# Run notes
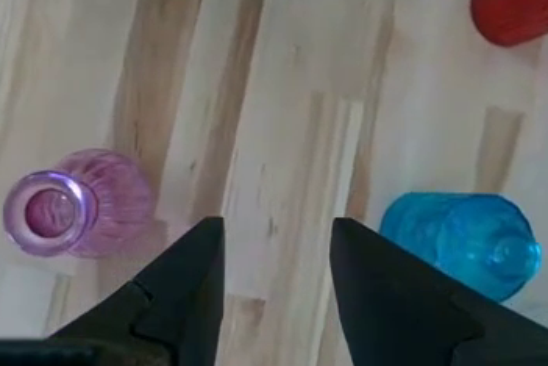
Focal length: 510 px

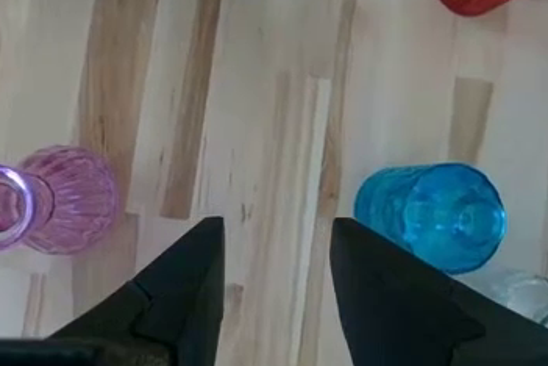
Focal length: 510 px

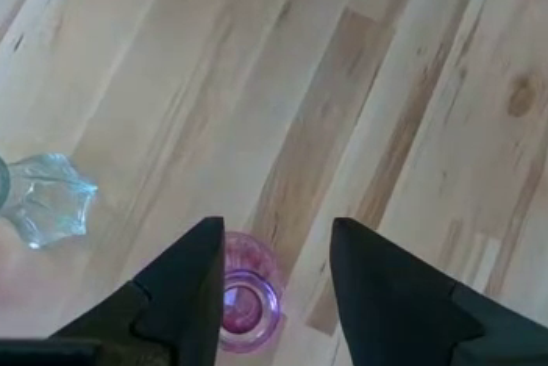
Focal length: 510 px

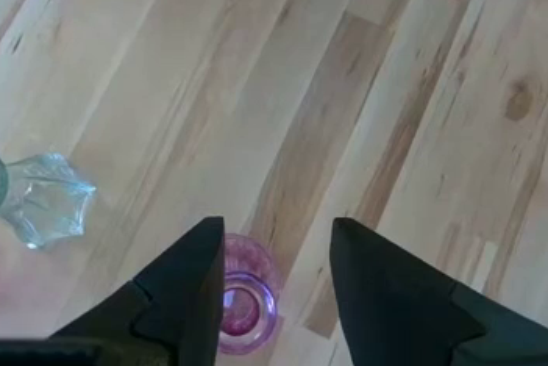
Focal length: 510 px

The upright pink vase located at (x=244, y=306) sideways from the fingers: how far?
left by 0.3 in
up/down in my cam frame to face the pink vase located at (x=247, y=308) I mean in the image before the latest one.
down
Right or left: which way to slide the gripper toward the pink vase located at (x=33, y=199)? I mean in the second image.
left
